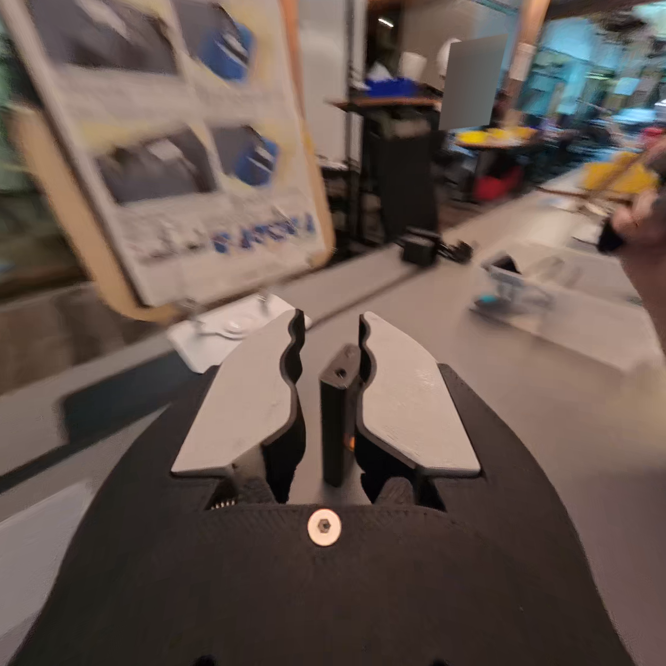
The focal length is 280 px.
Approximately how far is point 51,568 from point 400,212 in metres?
1.18

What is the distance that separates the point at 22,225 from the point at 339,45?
5051 millimetres

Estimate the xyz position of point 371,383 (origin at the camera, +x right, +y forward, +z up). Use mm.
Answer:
(12, 86, -15)

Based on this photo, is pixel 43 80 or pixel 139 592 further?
pixel 43 80

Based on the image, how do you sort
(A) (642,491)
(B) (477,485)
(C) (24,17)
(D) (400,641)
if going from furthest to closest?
(A) (642,491), (C) (24,17), (B) (477,485), (D) (400,641)

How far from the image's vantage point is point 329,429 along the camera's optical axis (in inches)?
9.59

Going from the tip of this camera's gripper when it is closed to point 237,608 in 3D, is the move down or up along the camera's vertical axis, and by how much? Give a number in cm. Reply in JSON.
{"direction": "down", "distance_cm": 5.0}

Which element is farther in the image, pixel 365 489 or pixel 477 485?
pixel 365 489

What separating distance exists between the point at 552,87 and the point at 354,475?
6977mm

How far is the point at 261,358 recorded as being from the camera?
0.315 feet

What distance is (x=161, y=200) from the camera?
1.076 ft

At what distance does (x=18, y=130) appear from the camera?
255 millimetres

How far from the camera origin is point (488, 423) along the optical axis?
0.07 metres

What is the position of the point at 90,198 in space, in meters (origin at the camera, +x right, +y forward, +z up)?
(-0.251, 0.290, 0.139)

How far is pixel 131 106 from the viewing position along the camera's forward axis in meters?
0.29

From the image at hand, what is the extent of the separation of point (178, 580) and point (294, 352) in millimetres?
65

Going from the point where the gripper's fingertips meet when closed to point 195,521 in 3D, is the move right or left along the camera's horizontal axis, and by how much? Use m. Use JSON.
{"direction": "left", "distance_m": 0.025}

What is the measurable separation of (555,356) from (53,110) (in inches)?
28.33

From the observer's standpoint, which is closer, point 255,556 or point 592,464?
point 255,556

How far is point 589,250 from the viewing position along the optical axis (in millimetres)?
910

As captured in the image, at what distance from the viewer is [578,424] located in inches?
14.53

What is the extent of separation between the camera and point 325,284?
26.64 inches

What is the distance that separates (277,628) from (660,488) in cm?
47.1

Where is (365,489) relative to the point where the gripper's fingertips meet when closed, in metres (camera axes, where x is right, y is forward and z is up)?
(0.035, 0.159, -0.179)

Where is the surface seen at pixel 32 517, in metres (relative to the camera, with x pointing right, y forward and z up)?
(-0.214, 0.199, -0.131)

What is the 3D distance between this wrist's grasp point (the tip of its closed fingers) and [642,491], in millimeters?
415

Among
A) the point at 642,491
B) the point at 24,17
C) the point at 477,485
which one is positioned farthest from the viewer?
the point at 642,491
